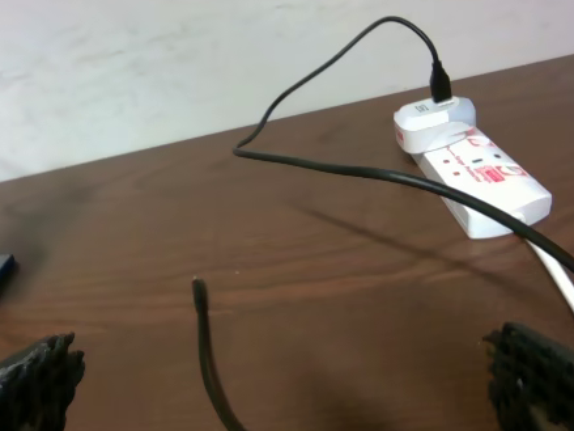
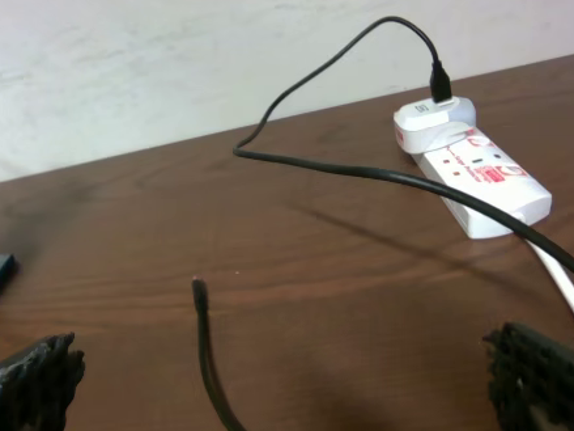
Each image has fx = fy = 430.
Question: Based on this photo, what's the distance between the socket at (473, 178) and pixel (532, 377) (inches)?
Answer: roughly 11.7 in

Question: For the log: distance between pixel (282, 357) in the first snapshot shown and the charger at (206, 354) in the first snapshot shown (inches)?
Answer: roughly 2.2 in

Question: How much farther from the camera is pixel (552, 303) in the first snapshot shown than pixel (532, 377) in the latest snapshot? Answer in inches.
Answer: 7.4 in

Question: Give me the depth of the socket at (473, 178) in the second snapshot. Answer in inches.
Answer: roughly 13.8 in

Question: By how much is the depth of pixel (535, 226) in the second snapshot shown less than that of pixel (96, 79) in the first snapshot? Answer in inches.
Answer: 9.5 in

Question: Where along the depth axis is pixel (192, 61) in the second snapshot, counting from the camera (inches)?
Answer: roughly 22.0 in

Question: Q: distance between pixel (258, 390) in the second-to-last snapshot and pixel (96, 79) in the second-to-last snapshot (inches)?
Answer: roughly 19.3 in

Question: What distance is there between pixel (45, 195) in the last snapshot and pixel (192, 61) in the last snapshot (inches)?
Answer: roughly 10.9 in

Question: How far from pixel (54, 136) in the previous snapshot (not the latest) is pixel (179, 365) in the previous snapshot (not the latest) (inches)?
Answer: roughly 18.8 in

